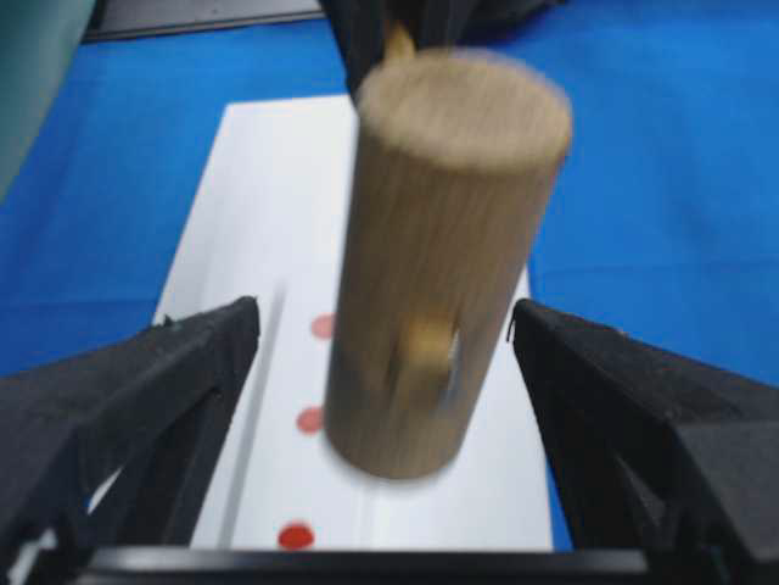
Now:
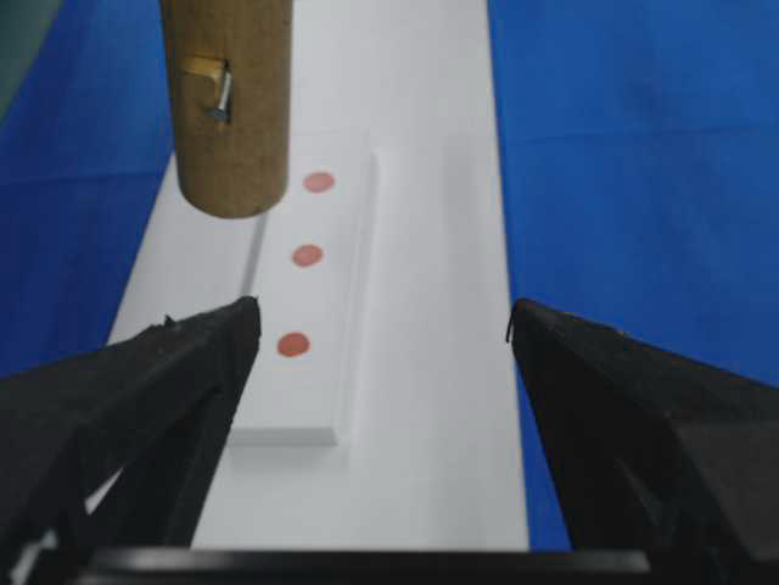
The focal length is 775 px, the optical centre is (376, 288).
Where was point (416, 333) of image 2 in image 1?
[439, 521]
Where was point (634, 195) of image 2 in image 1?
[685, 346]
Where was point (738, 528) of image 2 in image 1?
on the gripper
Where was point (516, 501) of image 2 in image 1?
out of view
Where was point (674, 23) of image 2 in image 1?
[718, 136]
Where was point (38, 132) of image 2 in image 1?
[23, 250]
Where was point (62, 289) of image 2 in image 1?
hidden
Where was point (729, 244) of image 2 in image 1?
out of view
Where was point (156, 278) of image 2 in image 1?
hidden
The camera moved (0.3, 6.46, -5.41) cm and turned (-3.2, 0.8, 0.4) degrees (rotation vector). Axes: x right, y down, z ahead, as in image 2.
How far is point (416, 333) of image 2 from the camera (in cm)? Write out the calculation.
Match in image 1: (439, 521)
Lens distortion: small
With the camera's turn undone = (439, 521) rotated by (3.2, -0.8, -0.4) degrees = (429, 474)
Parallax in y = 474 - 333 = 141 px
Pixels from centre = 474 - 288 = 186 px
Depth = (focal length * move down - pixels from centre * move ahead) / parallax = (775 * 6.46 - 186 * (-5.41)) / 141 = (5006.5 - (-1006.26)) / 141 = 6012.76 / 141 = 42.6 cm
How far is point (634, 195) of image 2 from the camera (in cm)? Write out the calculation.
Match in image 1: (685, 346)
Lens distortion: small
With the camera's turn undone = (685, 346) rotated by (3.2, -0.8, -0.4) degrees = (672, 300)
Parallax in y = 300 - 195 = 105 px
Pixels from centre = 300 - 288 = 12 px
Depth = (focal length * move down - pixels from centre * move ahead) / parallax = (775 * 6.46 - 12 * (-5.41)) / 105 = (5006.5 - (-64.92)) / 105 = 5071.42 / 105 = 48.3 cm
